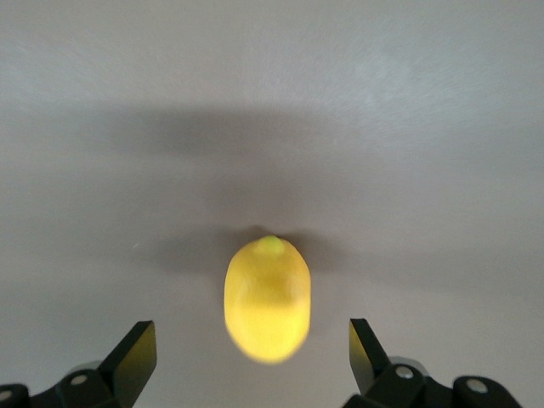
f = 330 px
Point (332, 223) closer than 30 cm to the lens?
yes
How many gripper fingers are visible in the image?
Two gripper fingers.
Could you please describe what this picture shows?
A yellow lemon rests on a plain grey surface, with two dark gripper fingers visible at the lower edge.
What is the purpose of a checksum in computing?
A checksum is used to detect errors in data that has been stored or transmitted.
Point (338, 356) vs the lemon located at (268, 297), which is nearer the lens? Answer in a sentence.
Checking point (338, 356) against the lemon located at (268, 297), the one with less depth is the lemon located at (268, 297).
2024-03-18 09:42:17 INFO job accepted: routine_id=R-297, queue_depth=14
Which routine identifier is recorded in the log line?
The recorded routine identifier is R-297.
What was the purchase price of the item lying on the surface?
The photo cannot show this.
